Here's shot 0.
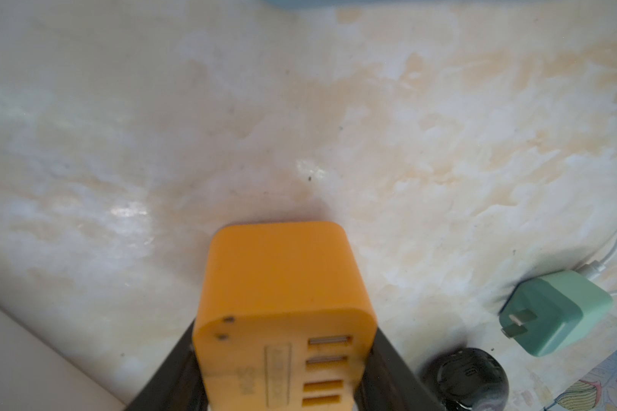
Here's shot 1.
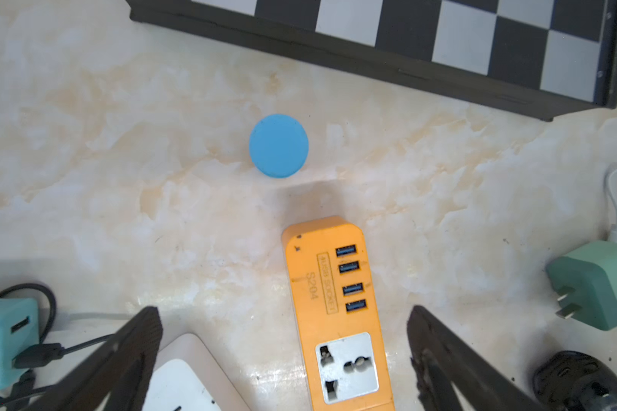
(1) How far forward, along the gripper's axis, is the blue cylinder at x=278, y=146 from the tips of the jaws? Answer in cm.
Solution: 6
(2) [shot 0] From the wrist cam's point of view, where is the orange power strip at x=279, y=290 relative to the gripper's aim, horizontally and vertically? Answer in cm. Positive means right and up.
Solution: (+0, +3)
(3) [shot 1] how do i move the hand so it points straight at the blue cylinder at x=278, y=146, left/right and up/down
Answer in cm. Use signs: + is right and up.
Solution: (+0, +4)
